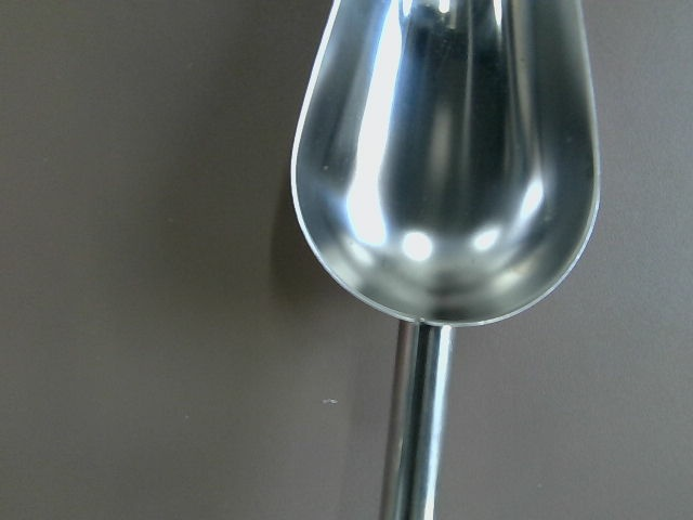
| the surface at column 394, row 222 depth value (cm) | 17.2 |
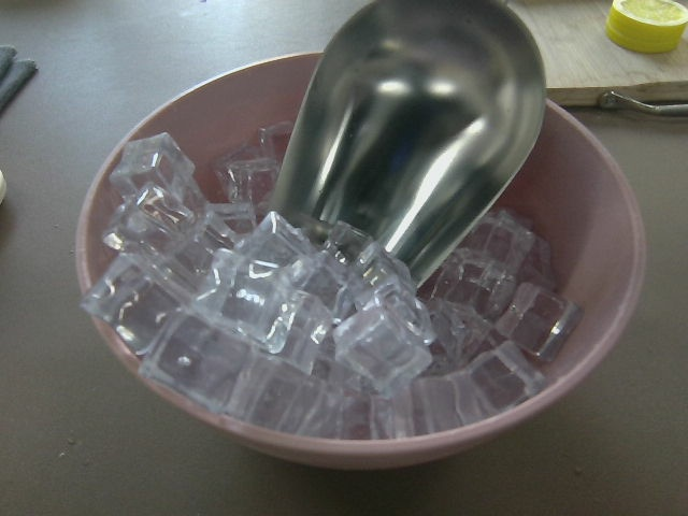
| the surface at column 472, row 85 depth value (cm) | 19.4 |
